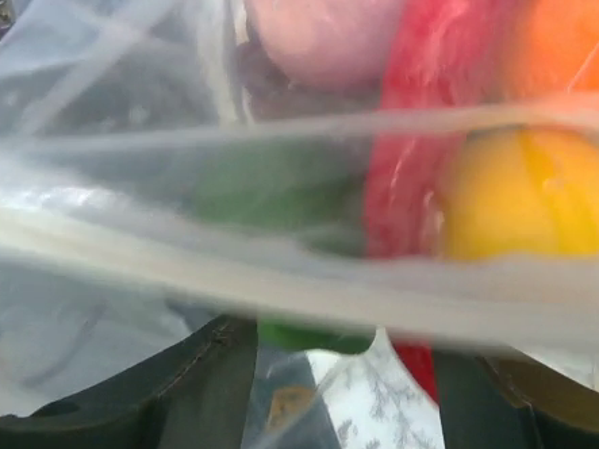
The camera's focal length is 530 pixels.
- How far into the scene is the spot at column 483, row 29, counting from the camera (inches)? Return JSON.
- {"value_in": 5.1}
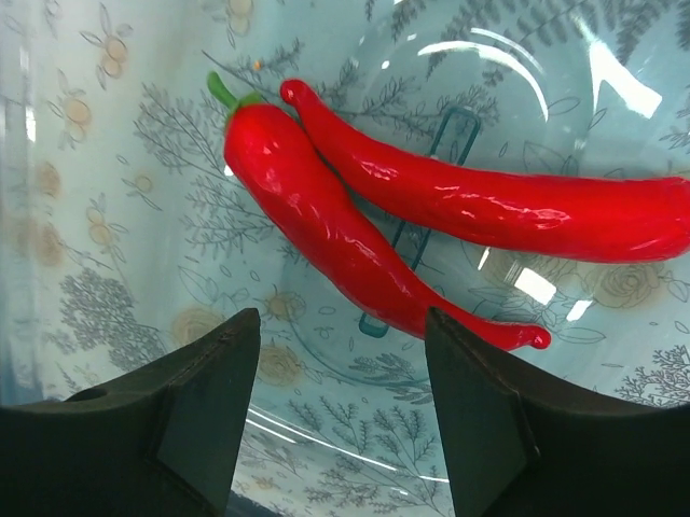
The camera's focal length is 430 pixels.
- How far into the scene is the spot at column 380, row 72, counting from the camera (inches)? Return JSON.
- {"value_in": 6.4}
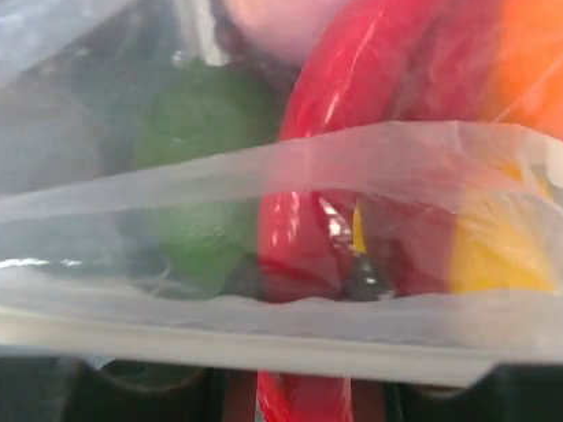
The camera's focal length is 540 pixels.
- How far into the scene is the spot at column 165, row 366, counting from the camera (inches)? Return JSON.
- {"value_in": 3.0}
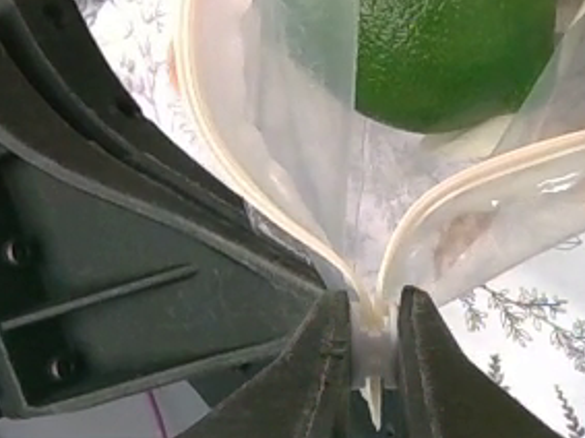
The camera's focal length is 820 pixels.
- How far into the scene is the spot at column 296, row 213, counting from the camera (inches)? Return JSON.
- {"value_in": 6.1}
